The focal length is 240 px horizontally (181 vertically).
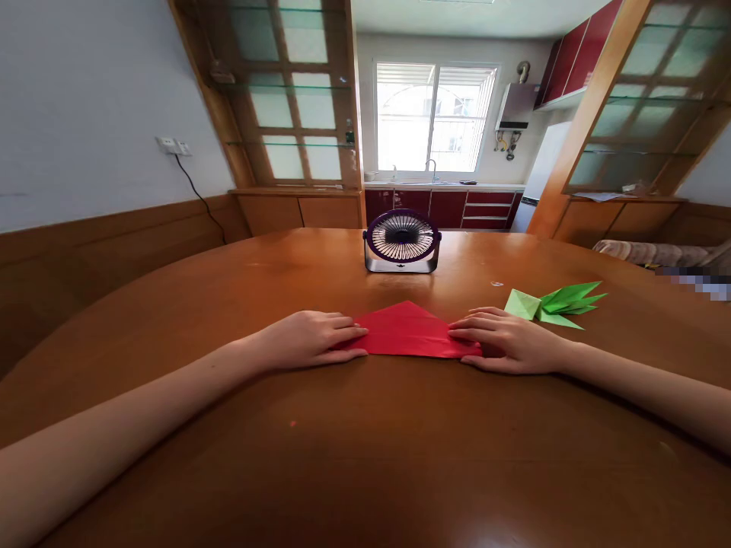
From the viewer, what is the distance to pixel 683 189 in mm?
1512

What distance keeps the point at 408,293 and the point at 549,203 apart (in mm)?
1935

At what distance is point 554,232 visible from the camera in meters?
1.604

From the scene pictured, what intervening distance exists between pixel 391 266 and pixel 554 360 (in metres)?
0.383

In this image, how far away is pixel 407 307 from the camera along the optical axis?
401 millimetres

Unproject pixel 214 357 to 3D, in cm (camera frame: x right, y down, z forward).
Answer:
(-14.1, 10.7, 25.4)

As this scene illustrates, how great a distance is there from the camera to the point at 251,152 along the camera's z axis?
189.9 centimetres

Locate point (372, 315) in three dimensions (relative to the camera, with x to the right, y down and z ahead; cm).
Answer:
(1.3, 8.8, 38.3)

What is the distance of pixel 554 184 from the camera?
5.348ft

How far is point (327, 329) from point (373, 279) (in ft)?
0.829

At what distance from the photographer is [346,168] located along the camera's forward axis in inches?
73.91

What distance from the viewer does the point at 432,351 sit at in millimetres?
296

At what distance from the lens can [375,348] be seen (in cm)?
31.0

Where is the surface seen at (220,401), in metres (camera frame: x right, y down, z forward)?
(-0.134, 0.160, 0.249)

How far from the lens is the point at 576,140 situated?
1.435 m

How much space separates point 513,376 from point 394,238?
38.2 cm
